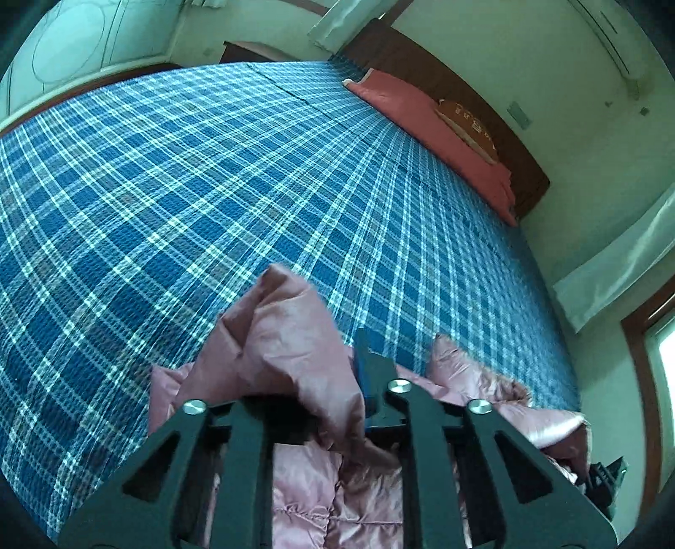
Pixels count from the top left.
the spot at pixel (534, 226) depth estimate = 126.4 centimetres.
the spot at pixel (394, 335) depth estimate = 24.2 centimetres.
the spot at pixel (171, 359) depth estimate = 12.8 centimetres.
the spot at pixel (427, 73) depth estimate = 103.8 centimetres.
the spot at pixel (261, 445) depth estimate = 5.6 centimetres.
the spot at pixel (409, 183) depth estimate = 49.7 centimetres.
